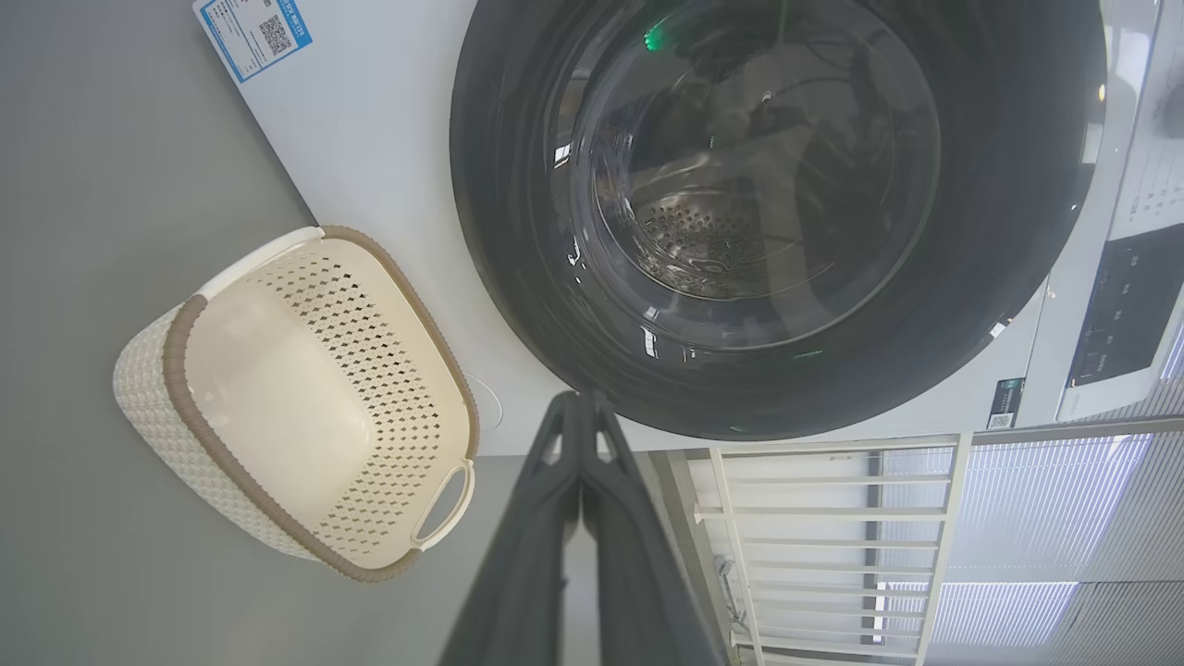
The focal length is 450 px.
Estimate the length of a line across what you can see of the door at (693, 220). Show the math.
Physical size ≈ 43.1 cm
Edge pixels: (460, 220), (1062, 220)
Apparent size = 1062 − 460 = 602 px
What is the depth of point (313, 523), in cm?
44.3
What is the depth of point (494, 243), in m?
0.386
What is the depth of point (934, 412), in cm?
43.4
